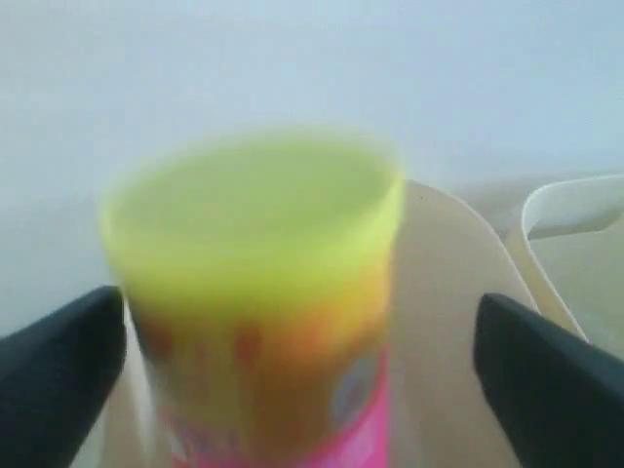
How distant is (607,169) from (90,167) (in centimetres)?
28.8

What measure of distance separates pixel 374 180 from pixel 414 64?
0.067m

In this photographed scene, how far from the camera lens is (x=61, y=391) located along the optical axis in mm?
92

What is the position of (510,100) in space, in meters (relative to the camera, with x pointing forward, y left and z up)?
(0.230, -0.096, 0.053)

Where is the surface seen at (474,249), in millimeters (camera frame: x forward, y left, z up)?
(231, -79, -18)

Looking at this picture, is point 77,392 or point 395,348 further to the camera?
point 395,348

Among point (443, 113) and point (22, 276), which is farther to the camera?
point (22, 276)

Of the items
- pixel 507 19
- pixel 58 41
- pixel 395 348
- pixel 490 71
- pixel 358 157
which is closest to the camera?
pixel 58 41

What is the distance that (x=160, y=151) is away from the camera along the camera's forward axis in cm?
21.7

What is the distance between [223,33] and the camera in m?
0.175

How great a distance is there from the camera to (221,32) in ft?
0.574

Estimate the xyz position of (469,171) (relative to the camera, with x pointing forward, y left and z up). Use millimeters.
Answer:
(269, -89, 23)

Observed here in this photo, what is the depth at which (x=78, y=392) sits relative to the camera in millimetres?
98

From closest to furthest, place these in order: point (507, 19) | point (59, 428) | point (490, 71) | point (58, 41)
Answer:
point (59, 428)
point (58, 41)
point (507, 19)
point (490, 71)

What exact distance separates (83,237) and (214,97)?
0.116 meters

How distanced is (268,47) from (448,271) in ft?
0.460

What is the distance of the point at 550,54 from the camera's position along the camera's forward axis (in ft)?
0.692

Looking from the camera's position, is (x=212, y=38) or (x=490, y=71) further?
(x=490, y=71)

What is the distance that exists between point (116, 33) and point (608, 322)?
383mm

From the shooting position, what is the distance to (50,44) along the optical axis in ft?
0.549

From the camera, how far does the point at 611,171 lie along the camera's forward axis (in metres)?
0.294

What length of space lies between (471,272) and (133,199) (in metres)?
0.168

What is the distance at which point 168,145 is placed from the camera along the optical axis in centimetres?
21.4
